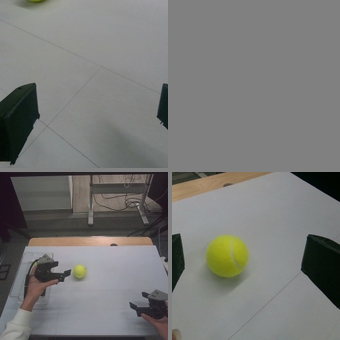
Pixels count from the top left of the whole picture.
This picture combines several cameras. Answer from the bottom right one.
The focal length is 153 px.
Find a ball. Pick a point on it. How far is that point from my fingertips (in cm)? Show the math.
Where the fingertips would meet: at (240, 249), depth ≈ 10.8 cm
Ball: at (226, 256), depth ≈ 21.1 cm
Ahead = object depth - fingertip depth = 21.1 - 10.8 = 10.3 cm
Right of the fingertips ≈ -1.4 cm
Down from the fingertips ≈ 0.5 cm
Total distance = √(ahead² + right² + down²) = √(10.3² + (-1.4)² + 0.5²) = 10.4 cm
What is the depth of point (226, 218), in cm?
34.6
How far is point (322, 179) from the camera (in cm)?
89.7
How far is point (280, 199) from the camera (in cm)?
43.5
